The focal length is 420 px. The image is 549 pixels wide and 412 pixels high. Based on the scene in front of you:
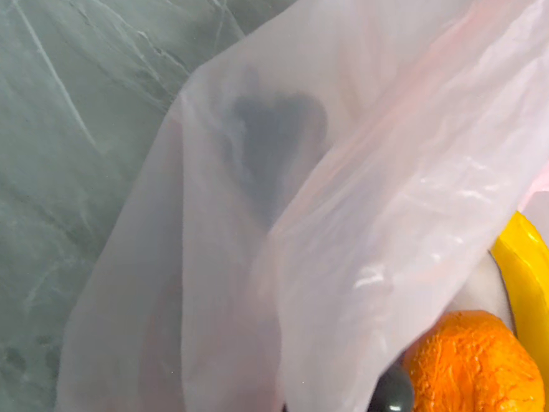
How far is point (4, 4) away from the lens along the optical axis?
15.4 centimetres

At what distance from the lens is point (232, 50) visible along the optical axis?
0.183 meters

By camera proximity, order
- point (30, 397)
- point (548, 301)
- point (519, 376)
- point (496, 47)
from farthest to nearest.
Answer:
point (548, 301) > point (519, 376) > point (30, 397) > point (496, 47)

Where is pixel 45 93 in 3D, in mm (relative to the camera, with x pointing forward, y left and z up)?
(155, 80, 38)

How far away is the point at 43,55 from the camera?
0.156 metres

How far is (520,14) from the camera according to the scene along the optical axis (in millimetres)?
92

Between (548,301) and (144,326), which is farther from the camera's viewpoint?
(548,301)

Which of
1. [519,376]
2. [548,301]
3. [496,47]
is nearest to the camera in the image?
[496,47]

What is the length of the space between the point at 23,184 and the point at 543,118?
156 mm

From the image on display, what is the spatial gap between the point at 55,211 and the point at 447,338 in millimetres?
151

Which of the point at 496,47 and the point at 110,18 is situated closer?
the point at 496,47

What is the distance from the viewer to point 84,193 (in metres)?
0.155

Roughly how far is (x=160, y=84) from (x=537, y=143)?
13.7 cm

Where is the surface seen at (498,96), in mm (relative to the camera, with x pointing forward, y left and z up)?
(87, -50, 23)

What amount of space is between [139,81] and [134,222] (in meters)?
0.052

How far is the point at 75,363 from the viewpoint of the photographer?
0.482ft

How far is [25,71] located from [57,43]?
1.5 cm

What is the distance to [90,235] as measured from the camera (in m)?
0.153

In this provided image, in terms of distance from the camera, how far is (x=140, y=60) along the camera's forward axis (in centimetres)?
16.8

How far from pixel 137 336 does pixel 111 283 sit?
1.9cm

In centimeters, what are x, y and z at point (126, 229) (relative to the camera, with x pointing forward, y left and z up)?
(15.8, 5.2, -0.7)

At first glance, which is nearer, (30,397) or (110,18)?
(30,397)

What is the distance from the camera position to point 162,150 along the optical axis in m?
0.166
